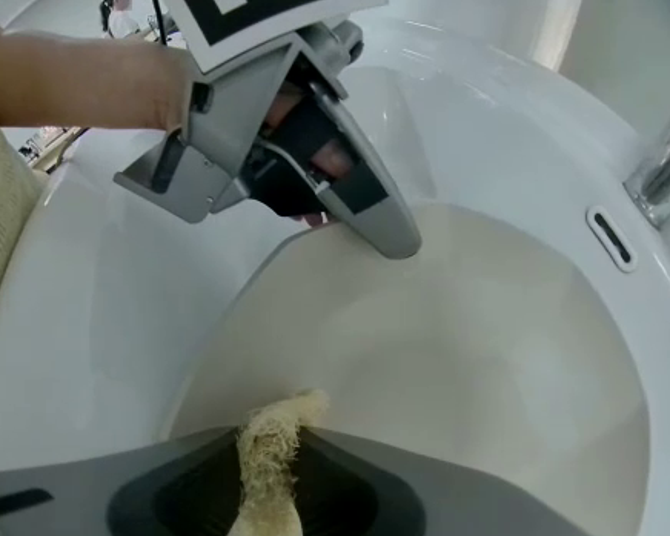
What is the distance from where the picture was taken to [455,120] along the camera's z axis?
9.13 inches

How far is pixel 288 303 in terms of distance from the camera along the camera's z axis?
0.132 m

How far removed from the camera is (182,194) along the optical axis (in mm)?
105

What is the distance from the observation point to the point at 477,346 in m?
0.193

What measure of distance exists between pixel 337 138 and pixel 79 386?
20.1cm

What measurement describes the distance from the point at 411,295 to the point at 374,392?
0.263ft

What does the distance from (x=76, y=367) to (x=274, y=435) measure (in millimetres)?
138

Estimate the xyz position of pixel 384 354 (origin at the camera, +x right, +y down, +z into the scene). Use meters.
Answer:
(0.041, 0.066, 0.177)

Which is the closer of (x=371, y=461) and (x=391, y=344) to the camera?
(x=371, y=461)

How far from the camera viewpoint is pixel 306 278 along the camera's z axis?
140mm

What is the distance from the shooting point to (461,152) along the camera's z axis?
0.238 metres

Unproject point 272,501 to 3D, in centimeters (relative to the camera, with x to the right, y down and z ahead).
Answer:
(-2.0, 9.7, 6.6)

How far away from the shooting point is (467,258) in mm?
181

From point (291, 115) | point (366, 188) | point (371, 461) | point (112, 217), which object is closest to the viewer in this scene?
point (371, 461)

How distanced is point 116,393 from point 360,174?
0.191 meters

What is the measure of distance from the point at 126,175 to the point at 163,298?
0.093 metres

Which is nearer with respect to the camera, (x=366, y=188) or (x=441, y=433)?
(x=366, y=188)

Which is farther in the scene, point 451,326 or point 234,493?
point 451,326

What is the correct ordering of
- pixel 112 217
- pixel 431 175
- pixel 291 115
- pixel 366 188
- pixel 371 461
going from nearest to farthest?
pixel 371 461, pixel 291 115, pixel 366 188, pixel 112 217, pixel 431 175

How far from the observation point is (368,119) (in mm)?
292

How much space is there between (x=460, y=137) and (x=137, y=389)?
365mm

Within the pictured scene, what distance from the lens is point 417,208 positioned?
0.165m

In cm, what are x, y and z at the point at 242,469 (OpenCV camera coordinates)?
(-3.6, 8.6, 7.1)
